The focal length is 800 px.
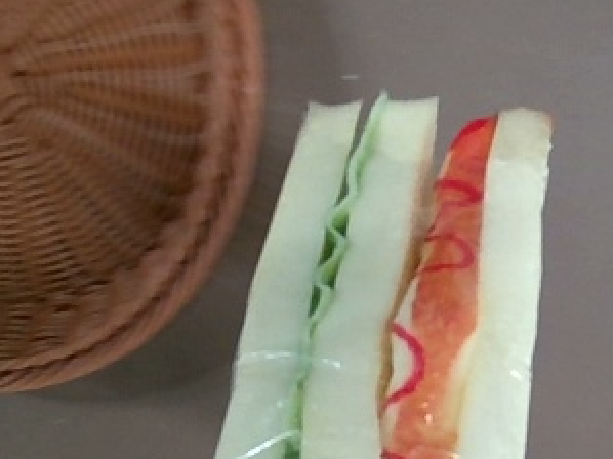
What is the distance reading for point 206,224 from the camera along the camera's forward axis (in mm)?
370

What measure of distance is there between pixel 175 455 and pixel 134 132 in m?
0.174

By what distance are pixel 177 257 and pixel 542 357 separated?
18.5cm

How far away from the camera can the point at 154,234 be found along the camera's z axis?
0.415m

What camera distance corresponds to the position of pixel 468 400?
123 mm

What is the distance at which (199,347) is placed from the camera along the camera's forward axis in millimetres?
429

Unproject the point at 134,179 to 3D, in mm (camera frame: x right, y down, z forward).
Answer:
(-83, -23, 412)

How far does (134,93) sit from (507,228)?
29.7 centimetres

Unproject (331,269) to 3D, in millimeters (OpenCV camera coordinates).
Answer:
(5, 7, 143)

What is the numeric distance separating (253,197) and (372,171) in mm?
256

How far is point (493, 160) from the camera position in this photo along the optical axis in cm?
15.3

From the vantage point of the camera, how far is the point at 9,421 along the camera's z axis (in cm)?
46.1

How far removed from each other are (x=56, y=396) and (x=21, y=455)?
44 millimetres

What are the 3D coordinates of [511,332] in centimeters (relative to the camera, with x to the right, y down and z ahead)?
(3.4, 1.7, 12.8)

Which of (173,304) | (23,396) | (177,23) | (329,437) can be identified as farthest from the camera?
(23,396)

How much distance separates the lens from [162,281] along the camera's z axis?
37.3cm

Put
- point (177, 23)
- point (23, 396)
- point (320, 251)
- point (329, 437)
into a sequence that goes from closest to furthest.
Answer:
point (329, 437), point (320, 251), point (177, 23), point (23, 396)

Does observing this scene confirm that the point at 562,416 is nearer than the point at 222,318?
Yes

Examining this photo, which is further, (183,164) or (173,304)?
(183,164)

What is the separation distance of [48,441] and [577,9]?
36.0 cm

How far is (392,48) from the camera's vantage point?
39.0 centimetres

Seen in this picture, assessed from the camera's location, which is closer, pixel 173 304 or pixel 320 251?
pixel 320 251

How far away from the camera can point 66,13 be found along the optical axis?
0.410 meters
